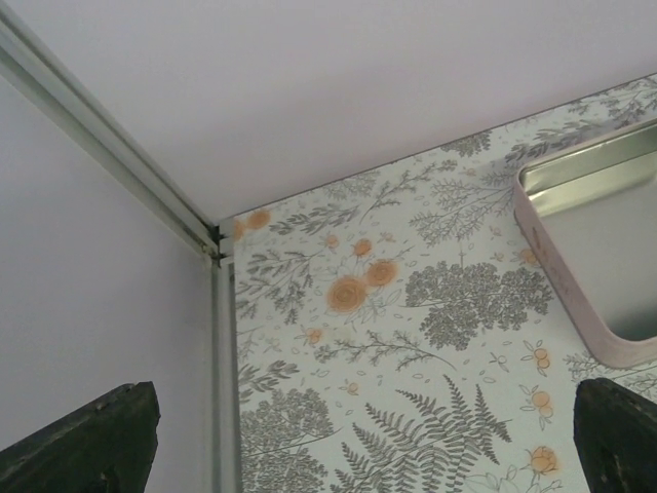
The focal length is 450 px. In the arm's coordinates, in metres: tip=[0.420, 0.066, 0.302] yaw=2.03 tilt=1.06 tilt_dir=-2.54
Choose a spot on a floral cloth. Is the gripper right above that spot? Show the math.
Floral cloth: pixel (415, 359)
Where the gripper would land: below the picture
Error right in the picture: about -0.028 m
Error up in the picture: about 0.113 m
Picture right, in the arm's axes = (cos(yaw), sin(yaw)) = (cos(2.03), sin(2.03)) = (-0.443, 0.896)
Picture up, in the arm's axes = (-sin(yaw), cos(yaw)) = (-0.896, -0.443)
Move = error right * picture right + error up * picture up = -0.028 * (-0.443, 0.896) + 0.113 * (-0.896, -0.443) = (-0.089, -0.075) m
New position = tip + move = (0.420, 0.066) + (-0.089, -0.075) = (0.331, -0.009) m
Distance to move = sqrt((-0.089)^2 + (-0.075)^2) = 0.116 m
Lined up (within 0.02 m)? 0.116 >= 0.02, so no
